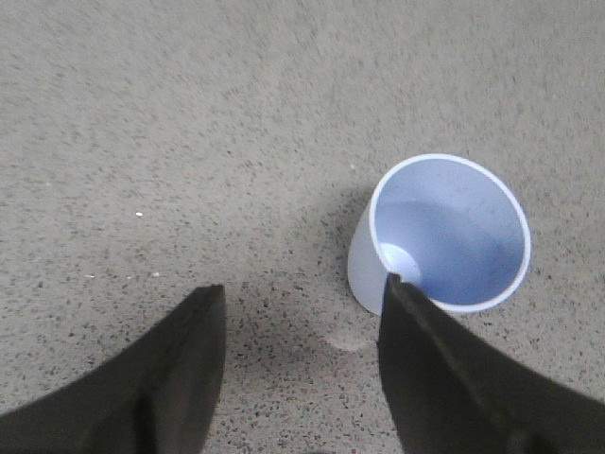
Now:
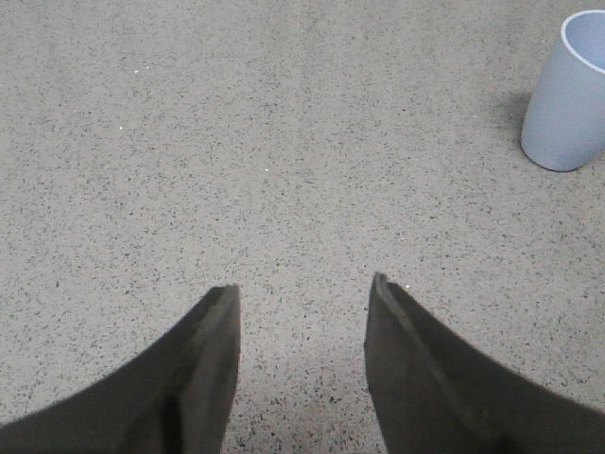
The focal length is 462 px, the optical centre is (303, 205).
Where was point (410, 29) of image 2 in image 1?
[429, 52]
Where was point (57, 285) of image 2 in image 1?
out of view
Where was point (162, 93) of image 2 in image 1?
[110, 137]
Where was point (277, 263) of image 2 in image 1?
[258, 412]
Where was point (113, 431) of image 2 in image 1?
on the gripper
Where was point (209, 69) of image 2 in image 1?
[174, 101]
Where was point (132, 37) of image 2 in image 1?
[69, 38]
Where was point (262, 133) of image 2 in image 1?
[242, 210]
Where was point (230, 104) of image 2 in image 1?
[201, 161]
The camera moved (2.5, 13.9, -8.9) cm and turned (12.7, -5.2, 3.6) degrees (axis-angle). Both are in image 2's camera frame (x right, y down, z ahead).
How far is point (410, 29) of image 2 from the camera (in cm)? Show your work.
Match in image 1: (429, 52)
Lens distortion: small
With the camera's turn undone = (429, 52) rotated by (-12.7, 5.2, -3.6) degrees = (461, 148)
Shift in y = 148 - 29 = 119 px
Pixels from centre = 148 - 205 = -57 px
Depth = (focal length * move down - pixels from centre * move ahead) / shift = (462 * 13.9 - (-57) * (-8.9)) / 119 = (6421.8 - 507.3) / 119 = 5914.5 / 119 = 49.7 cm
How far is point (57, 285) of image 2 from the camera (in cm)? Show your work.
Match in image 1: out of view, so can't triangulate
Estimated depth: about 31.8 cm
